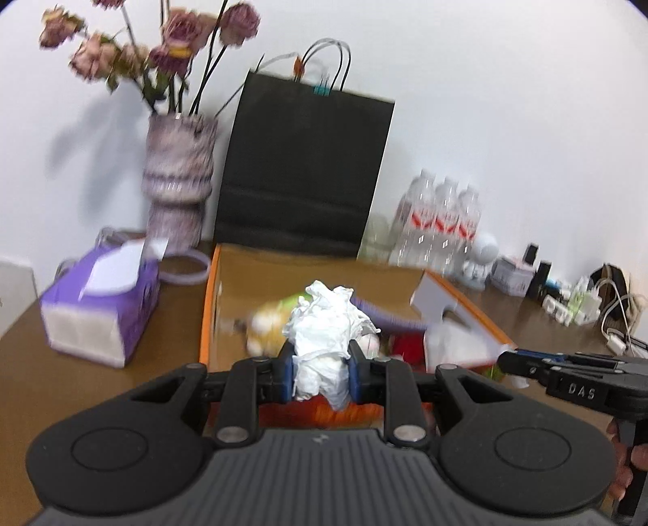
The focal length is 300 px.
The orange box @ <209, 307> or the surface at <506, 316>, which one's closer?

The orange box @ <209, 307>.

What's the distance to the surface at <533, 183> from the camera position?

642 mm.

